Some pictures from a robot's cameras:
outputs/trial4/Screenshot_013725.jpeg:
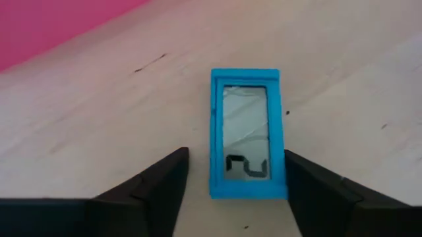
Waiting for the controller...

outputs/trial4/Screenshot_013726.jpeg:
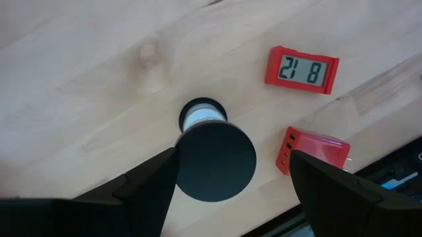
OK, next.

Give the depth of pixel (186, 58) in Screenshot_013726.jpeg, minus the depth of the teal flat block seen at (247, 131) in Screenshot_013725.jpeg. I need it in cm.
9.8
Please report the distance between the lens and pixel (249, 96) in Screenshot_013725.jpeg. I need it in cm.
9.8
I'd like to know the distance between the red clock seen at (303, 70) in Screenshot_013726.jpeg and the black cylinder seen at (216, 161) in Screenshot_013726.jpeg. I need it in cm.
13.5
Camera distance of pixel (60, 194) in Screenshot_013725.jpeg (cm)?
9.5
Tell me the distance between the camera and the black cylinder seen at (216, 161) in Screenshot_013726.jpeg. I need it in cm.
11.1
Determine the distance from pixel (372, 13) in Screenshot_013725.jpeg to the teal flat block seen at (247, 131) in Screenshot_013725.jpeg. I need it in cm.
10.5
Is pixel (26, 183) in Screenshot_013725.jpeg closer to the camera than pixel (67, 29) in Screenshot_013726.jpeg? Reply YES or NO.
YES.
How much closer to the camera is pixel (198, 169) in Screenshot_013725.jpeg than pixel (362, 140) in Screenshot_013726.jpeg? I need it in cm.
13.5
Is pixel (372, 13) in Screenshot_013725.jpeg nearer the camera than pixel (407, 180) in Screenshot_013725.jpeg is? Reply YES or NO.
NO.
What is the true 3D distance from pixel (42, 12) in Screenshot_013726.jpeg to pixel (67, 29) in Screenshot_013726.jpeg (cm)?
2.1
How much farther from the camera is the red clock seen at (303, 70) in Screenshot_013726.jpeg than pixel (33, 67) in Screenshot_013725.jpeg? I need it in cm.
8.7
